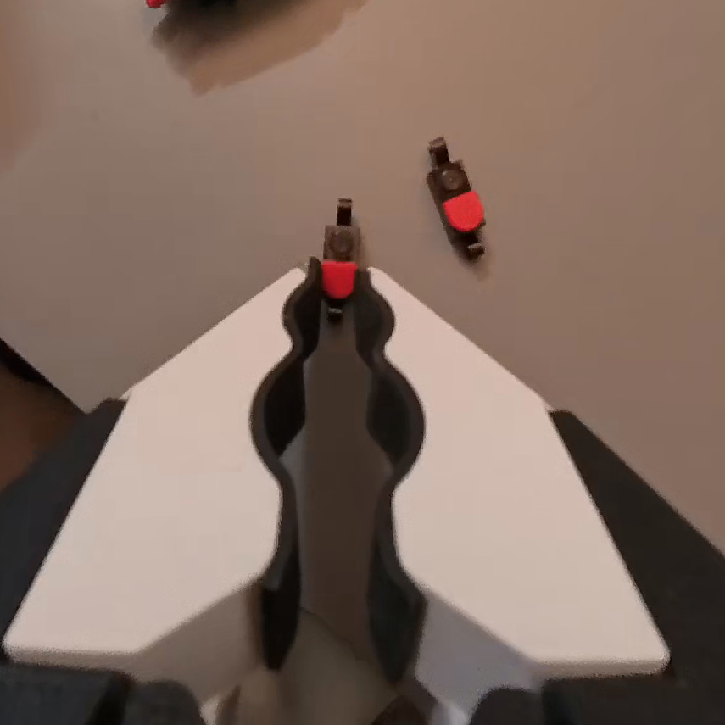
Q1. In this picture, how far from the camera is the red cap at <466, 214>?
(A) 224 mm
(B) 151 mm
A1. (B)

Q2. what depth is pixel <68, 59> at
(A) 106 mm
(B) 155 mm
A2. (B)

Q3. Tell me the distance from the viewpoint to pixel <643, 380>.
(A) 60 mm
(B) 36 mm
(C) 100 mm
(D) 166 mm
A3. (D)

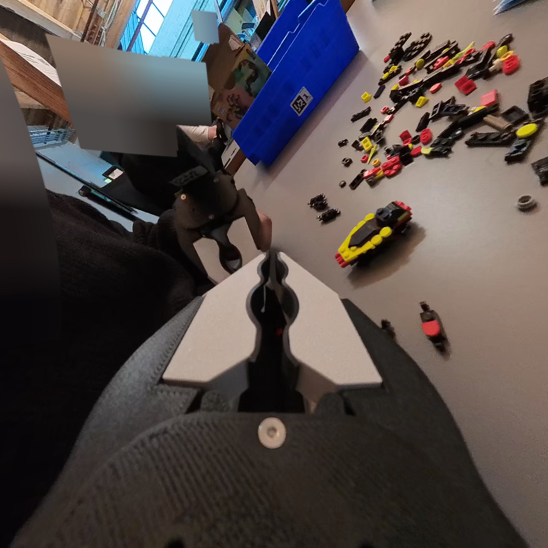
Q4. In this picture, how far from the camera is the blue bin at <299, 74>?
(A) 756 mm
(B) 138 mm
(C) 243 mm
(D) 429 mm
A4. (D)

Q5. what depth is pixel <504, 455> at
(A) 95 mm
(B) 295 mm
(C) 139 mm
(D) 202 mm
A5. (A)

Q6. Tell me the distance from the viewpoint to the yellow brick car at <373, 237>.
(A) 77 mm
(B) 176 mm
(C) 266 mm
(D) 116 mm
A6. (B)

